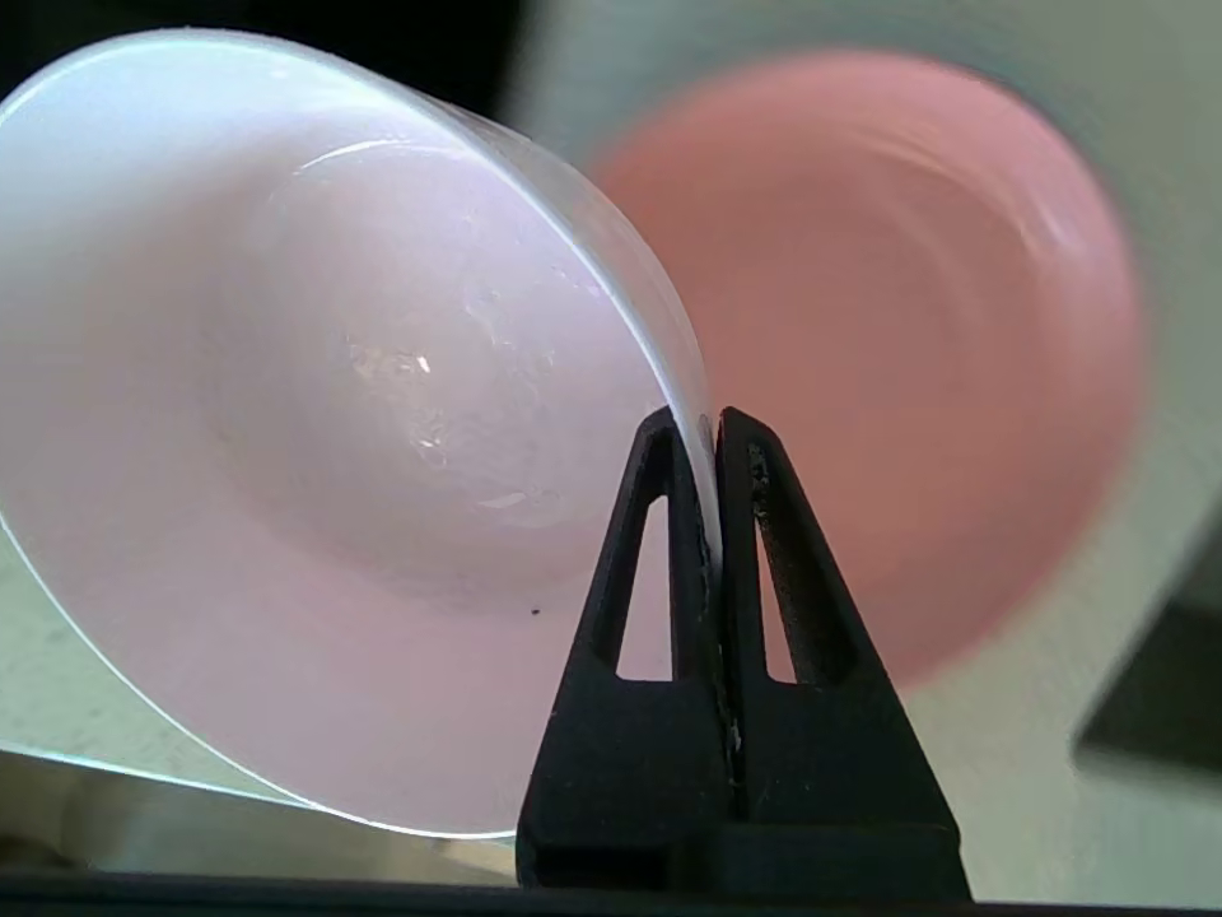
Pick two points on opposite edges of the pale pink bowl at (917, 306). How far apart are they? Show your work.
Actual span ≈ 19.4 cm
Edges: (765, 65), (1069, 548)
Apparent span = √((1069 − 765)² + (548 − 65)²) = 571 px
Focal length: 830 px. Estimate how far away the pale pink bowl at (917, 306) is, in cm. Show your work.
Distance = focal length × actual span / apparent span = 830 × 19.4 / 571 = 28.2 cm
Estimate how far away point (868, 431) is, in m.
0.295
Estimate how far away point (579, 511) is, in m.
0.190
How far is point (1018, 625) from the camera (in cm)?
33.2
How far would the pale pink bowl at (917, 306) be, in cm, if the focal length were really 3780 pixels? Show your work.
Distance = focal length × actual span / apparent span = 3780 × 19.4 / 571 = 128.4 cm
